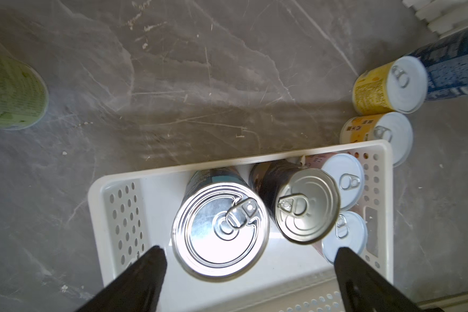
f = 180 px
Give the straight-line distance between the tall blue can @ 455,72 and the tool tip. Report lengths in cm. Roughly is fine.
approximately 35 cm

The basket @ 287,287, left or right of the fingertips, and how much in cm? Roughly is fine.
7 cm right

Is the basket @ 287,287 higher or lower than the gripper's aim point in the wrist camera, and by what distance in cm? Roughly is fine.
24 cm down

how much further forward from the gripper tips to the basket @ 287,287
Report lengths in cm. Roughly is fine.
approximately 12 cm

